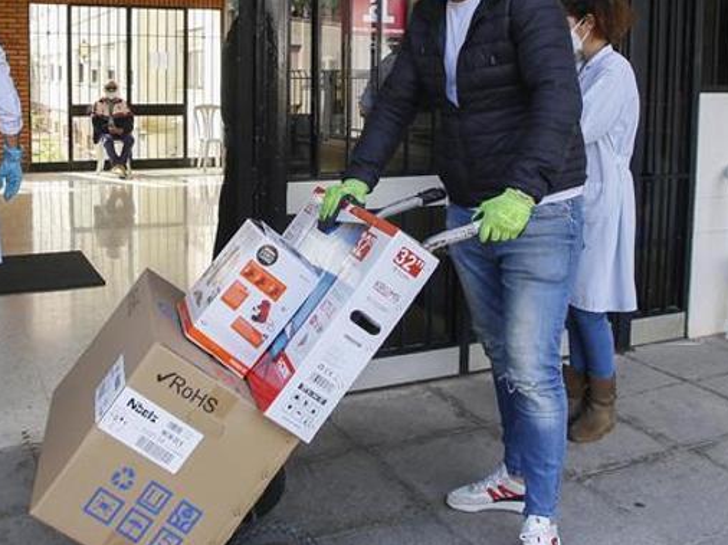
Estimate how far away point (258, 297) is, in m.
2.115
